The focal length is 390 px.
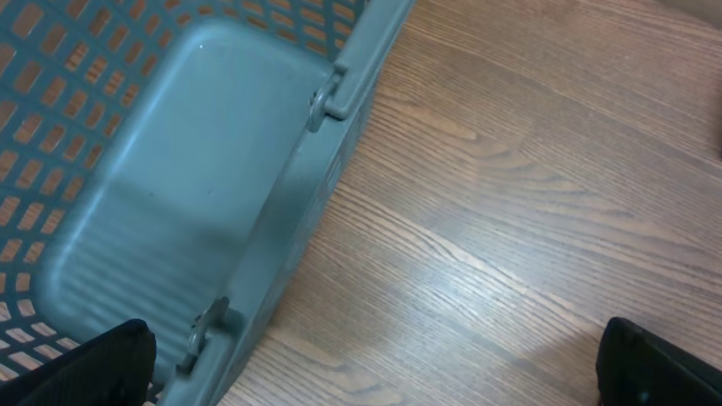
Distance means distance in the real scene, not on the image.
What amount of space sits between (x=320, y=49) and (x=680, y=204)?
42.0 centimetres

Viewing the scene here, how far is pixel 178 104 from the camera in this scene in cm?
44.4

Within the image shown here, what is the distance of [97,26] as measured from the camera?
34.4 cm

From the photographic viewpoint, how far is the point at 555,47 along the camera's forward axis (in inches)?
17.91

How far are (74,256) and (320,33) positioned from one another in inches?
13.57

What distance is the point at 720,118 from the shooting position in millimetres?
433

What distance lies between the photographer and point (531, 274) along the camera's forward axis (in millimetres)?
409

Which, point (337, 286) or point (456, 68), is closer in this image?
point (337, 286)

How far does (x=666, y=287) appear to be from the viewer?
40.3 cm

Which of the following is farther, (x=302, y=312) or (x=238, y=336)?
(x=302, y=312)

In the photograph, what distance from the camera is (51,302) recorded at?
1.305 ft

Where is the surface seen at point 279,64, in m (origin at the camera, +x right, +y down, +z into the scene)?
(-0.093, -0.158, 0.449)

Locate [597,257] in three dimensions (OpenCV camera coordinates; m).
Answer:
(0.250, 0.057, 0.410)

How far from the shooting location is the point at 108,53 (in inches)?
14.54

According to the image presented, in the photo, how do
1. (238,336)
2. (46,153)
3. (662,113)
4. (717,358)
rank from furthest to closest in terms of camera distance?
(662,113)
(717,358)
(46,153)
(238,336)

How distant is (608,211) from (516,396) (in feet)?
0.71

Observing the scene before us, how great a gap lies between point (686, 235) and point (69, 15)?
616mm

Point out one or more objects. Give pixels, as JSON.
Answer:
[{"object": "grey mesh basket", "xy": [193, 166]}]
